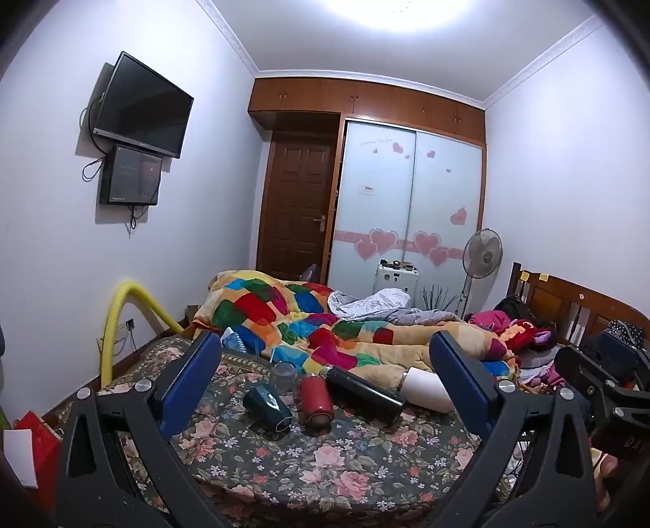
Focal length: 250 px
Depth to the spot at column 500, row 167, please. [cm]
181.6
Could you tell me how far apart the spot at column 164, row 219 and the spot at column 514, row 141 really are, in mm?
2825
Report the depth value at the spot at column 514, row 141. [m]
1.522
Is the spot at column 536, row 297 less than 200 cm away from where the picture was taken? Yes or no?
Yes.
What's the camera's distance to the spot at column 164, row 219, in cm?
139.0
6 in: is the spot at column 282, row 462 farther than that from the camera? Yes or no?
Yes.
